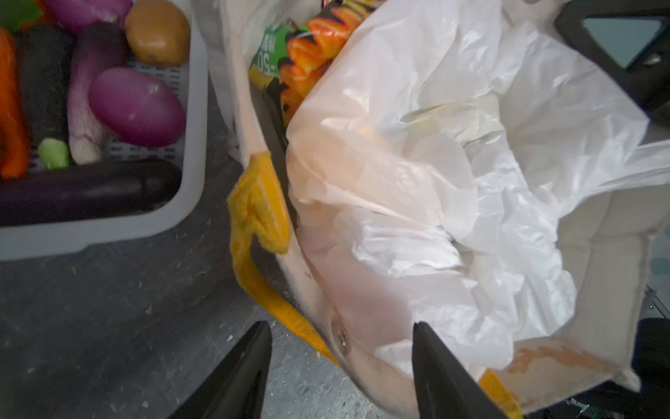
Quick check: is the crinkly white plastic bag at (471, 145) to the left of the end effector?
no
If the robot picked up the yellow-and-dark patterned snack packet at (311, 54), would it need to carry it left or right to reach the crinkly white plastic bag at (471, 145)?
right
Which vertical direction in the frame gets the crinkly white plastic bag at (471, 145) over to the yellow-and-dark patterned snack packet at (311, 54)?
up
